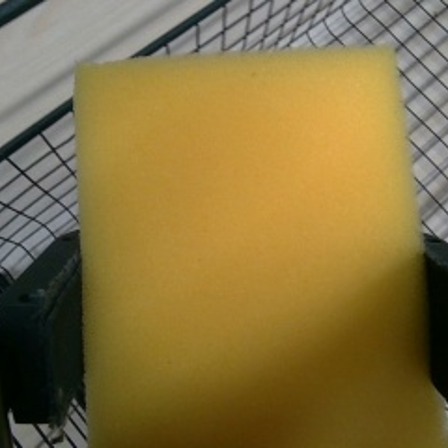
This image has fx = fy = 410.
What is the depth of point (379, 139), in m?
0.074
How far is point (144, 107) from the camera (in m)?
0.073
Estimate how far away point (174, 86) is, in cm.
7.3
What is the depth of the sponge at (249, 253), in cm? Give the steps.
Physical span ≈ 6.1 cm
Edge pixels: (82, 260), (420, 246)
Span in the image = √((420 − 82)² + (260 − 246)²) = 338 px
Distance = focal length × physical span / span in the image = 410 × 6.1 / 338 = 7.4 cm
